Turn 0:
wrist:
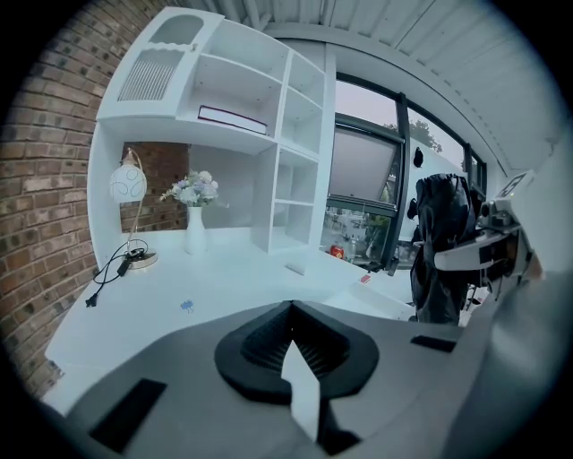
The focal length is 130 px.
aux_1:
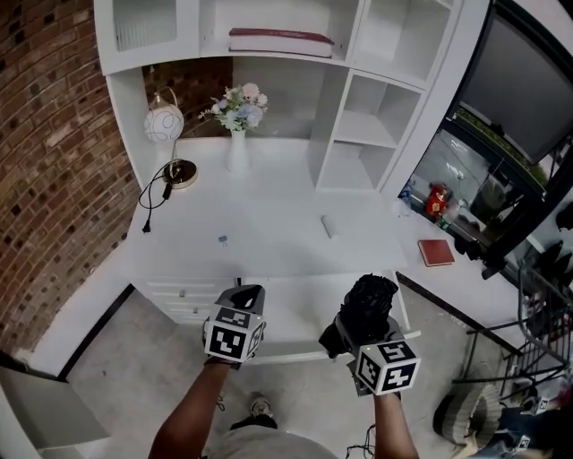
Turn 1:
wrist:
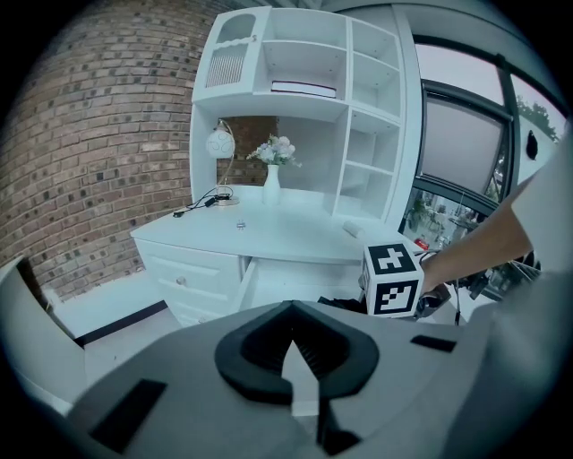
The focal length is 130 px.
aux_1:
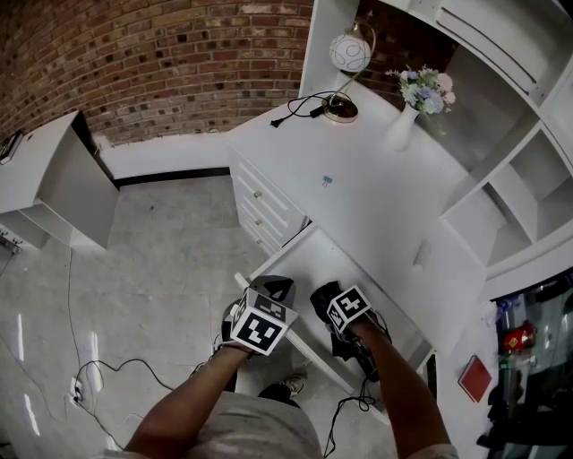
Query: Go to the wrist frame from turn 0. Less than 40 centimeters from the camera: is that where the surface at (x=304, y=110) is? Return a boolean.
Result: false
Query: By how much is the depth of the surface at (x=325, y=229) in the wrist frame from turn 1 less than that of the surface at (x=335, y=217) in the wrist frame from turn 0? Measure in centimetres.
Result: 90.5 centimeters
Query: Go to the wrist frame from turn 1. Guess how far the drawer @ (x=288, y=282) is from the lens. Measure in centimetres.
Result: 37.5 centimeters
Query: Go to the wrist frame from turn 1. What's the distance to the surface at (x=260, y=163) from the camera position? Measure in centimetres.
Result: 110.1 centimeters
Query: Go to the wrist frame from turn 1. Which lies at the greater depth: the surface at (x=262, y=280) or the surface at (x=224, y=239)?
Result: the surface at (x=262, y=280)
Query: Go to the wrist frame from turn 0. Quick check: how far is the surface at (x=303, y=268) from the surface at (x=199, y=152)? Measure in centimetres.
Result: 117.6 centimeters
